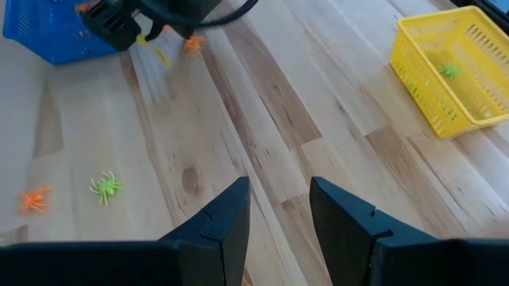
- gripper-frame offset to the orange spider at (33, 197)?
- left: 23.7 centimeters, down: 8.5 centimeters, forward: 12.3 centimeters
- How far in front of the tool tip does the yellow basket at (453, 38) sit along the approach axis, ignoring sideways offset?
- 27.0 centimeters
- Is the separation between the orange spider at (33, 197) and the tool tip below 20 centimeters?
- no
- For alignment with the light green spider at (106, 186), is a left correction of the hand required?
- yes
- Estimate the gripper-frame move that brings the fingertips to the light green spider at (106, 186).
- left: 16.6 centimeters, down: 7.7 centimeters, forward: 13.3 centimeters
